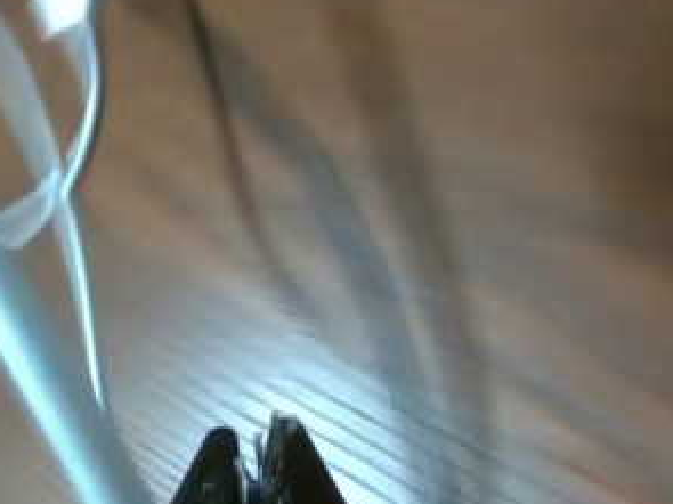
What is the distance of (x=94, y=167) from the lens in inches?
8.19

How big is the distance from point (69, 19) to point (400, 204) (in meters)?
0.112

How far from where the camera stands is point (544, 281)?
17.0 cm

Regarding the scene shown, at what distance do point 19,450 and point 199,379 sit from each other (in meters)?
0.074

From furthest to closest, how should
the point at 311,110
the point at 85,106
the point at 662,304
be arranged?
the point at 85,106 > the point at 311,110 > the point at 662,304

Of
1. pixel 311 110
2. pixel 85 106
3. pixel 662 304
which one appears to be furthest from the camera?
pixel 85 106

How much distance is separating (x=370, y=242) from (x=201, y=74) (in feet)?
0.210

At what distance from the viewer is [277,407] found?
19.5 cm

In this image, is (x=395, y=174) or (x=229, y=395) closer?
(x=395, y=174)

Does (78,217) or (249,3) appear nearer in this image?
(249,3)

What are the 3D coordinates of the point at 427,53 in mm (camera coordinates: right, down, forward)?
(20, -46, 174)

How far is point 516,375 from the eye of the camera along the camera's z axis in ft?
0.570

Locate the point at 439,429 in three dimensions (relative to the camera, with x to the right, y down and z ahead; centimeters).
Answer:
(2.3, 4.2, 18.1)

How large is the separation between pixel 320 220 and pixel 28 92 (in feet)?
0.335

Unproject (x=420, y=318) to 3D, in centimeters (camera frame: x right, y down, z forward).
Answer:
(1.9, 1.6, 18.0)

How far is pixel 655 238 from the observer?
16.2 cm

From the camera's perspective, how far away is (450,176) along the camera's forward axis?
175 millimetres

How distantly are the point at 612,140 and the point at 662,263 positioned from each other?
0.027 meters

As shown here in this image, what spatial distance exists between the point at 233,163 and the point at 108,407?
8.3 centimetres

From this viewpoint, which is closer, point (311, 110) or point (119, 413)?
point (311, 110)

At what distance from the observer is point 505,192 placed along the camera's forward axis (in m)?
0.171

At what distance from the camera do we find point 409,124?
0.580 feet

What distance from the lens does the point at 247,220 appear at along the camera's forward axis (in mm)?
193
